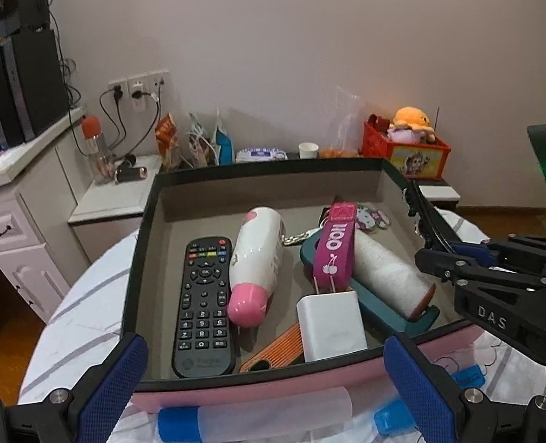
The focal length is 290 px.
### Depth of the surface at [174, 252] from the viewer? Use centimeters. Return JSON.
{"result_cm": 27.6}

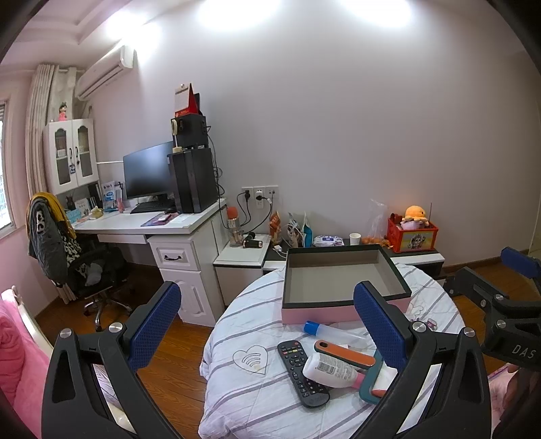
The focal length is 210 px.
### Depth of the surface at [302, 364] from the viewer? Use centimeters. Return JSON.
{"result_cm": 28.4}

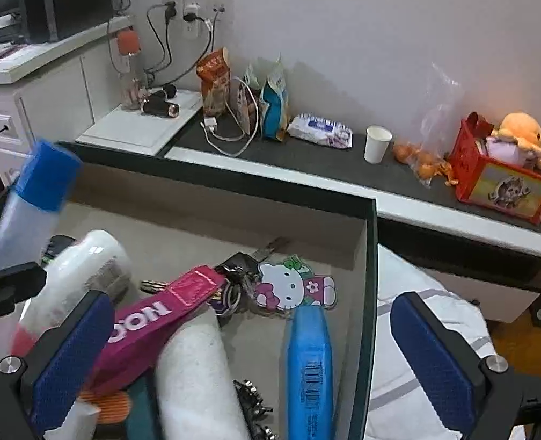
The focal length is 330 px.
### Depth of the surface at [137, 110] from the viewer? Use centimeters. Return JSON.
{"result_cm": 96.4}

